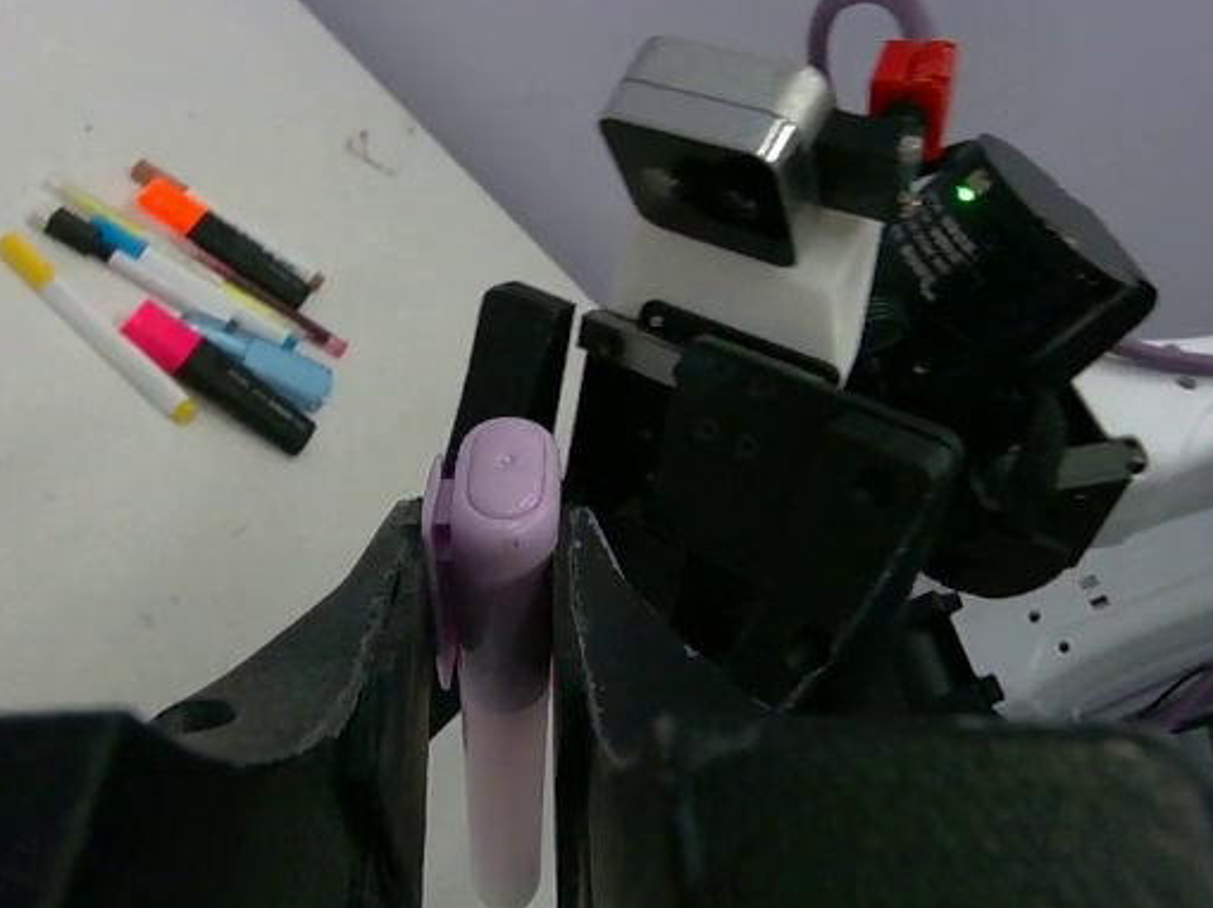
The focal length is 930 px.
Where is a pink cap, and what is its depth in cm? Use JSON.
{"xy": [156, 332], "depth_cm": 44.8}
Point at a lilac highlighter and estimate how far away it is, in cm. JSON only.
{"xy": [489, 501], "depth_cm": 11.7}
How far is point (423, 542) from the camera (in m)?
0.124
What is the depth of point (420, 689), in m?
0.114
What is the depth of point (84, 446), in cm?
40.6
